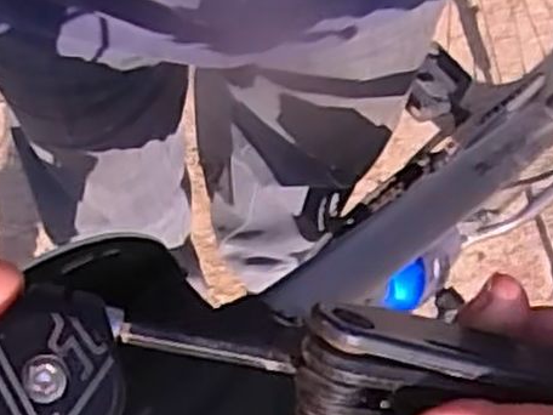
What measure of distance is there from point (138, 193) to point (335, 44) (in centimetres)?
34.3

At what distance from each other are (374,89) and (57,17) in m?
0.297

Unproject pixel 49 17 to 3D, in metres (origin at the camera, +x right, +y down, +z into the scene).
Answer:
(-0.144, -0.120, 0.533)

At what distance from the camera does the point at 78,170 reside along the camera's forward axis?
0.788 m

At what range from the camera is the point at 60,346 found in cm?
19.7

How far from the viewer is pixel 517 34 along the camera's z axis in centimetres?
145.0

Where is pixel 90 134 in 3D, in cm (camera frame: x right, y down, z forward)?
(-15.4, -6.1, 70.9)

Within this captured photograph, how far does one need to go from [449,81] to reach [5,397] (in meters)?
0.915

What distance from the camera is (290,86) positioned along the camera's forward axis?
0.723m

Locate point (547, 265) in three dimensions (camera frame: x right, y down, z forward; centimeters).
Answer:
(39.8, 8.1, 130.1)

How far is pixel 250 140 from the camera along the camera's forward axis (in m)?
0.914

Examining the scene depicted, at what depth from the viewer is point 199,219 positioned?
1253 millimetres

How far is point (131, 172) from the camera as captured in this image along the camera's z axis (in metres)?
0.804

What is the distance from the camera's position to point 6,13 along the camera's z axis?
0.542 m

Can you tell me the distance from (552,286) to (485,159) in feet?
2.282

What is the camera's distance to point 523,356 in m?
0.255
